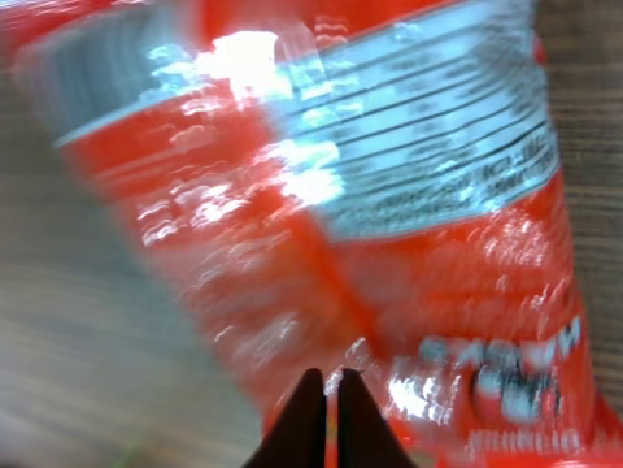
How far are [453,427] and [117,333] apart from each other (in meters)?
0.147

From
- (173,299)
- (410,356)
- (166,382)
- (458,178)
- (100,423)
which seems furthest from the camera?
(100,423)

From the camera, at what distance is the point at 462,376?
3.64 inches

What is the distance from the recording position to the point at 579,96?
8.1 cm

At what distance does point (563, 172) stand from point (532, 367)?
4.2 cm

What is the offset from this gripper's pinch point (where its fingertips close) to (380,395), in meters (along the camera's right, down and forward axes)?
(0.013, 0.005, 0.009)

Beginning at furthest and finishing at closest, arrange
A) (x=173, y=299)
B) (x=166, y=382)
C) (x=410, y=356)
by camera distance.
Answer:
(x=166, y=382), (x=173, y=299), (x=410, y=356)

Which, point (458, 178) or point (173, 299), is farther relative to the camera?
point (173, 299)

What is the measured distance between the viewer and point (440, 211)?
0.233 ft

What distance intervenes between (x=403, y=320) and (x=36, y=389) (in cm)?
24.9

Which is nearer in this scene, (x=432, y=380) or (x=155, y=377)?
(x=432, y=380)

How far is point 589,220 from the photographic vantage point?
3.61 inches

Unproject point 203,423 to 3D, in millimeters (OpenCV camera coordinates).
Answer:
(-51, 89, 201)

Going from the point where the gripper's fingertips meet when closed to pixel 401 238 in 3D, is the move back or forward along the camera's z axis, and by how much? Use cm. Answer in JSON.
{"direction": "back", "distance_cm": 1.8}

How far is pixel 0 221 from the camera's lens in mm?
175

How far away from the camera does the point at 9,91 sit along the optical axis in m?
0.136

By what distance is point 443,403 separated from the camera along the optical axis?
97mm

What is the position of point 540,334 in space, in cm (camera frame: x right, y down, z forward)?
(4.6, 2.0, 8.1)

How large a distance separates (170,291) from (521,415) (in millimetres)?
121

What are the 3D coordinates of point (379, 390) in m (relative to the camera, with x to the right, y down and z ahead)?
(0.017, 0.039, 0.103)

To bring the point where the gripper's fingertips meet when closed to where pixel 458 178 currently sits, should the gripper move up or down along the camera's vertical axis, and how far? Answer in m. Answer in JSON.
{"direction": "up", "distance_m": 0.044}

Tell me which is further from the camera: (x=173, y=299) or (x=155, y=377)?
(x=155, y=377)

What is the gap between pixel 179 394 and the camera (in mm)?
195

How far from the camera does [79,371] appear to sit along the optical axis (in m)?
0.219

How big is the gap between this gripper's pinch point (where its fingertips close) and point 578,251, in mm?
66

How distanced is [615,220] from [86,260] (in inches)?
6.86

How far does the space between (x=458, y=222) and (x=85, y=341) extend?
0.191 m
